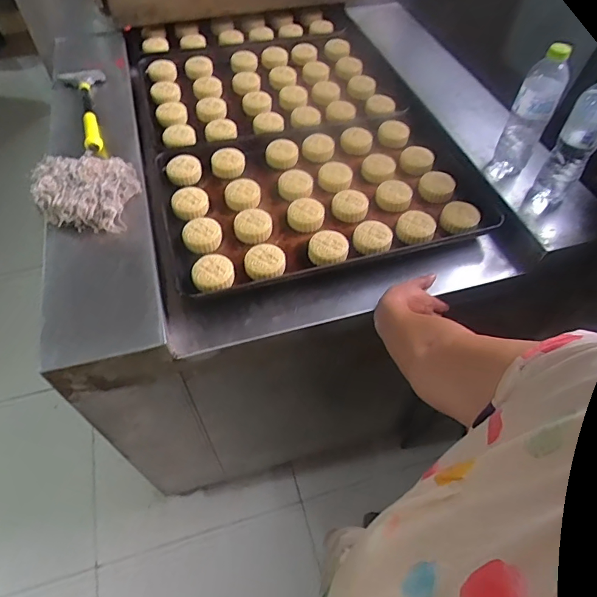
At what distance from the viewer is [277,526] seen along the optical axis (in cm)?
132.0

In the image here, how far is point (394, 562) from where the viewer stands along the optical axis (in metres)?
0.32

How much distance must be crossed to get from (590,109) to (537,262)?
0.28 m

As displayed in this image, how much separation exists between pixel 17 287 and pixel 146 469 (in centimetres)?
138.2

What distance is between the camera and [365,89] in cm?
113.9

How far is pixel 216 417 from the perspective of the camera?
0.92 m

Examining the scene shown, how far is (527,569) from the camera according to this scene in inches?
9.25

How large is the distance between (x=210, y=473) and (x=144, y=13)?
1223 mm

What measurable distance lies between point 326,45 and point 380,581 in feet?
4.11

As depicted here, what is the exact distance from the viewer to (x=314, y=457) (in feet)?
4.51

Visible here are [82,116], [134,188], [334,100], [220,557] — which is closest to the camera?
[134,188]

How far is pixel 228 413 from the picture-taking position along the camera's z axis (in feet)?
3.03

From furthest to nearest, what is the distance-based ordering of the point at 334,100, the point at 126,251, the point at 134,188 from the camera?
the point at 334,100, the point at 134,188, the point at 126,251

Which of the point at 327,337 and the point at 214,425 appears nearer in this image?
the point at 327,337

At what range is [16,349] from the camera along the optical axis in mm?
1938

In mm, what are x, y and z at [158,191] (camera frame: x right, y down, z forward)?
(-274, -211, 864)

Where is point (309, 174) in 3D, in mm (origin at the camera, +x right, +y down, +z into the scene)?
(22, -255, 906)

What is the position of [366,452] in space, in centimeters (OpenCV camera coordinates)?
(22.7, 51.1, 145.7)

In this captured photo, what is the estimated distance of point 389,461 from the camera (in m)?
1.44

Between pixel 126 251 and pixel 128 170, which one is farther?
pixel 128 170

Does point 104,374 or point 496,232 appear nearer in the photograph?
point 104,374

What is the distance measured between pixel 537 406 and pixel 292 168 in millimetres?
743

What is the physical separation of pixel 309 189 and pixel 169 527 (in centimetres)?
106.2
